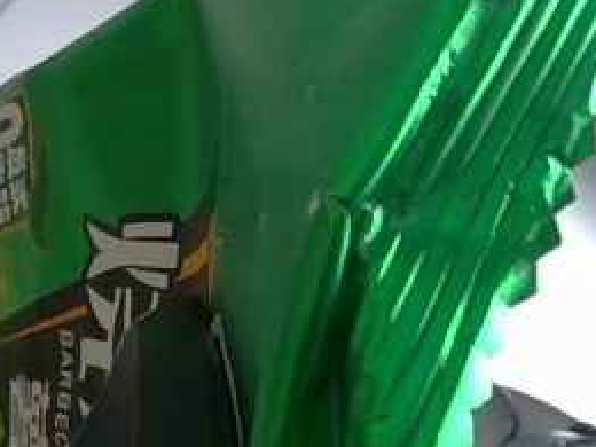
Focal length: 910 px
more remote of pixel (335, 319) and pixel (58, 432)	pixel (58, 432)
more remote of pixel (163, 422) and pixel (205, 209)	pixel (205, 209)
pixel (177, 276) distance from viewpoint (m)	0.10
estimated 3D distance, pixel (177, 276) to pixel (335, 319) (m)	0.04
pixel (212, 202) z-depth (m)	0.10
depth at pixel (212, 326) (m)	0.08
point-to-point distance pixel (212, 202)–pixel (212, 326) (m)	0.02
